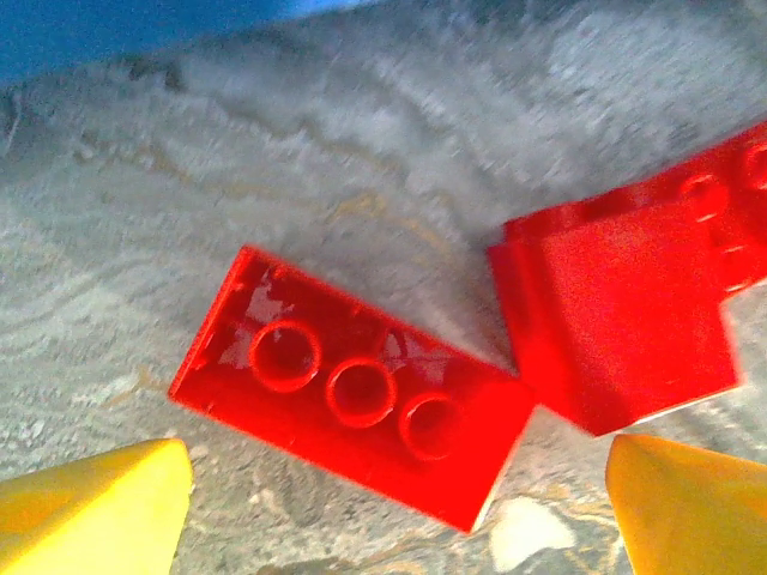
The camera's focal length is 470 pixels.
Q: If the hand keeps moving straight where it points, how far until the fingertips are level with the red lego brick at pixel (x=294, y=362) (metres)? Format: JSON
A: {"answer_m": 0.006}
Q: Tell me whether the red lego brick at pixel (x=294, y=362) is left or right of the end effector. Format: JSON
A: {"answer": "left"}
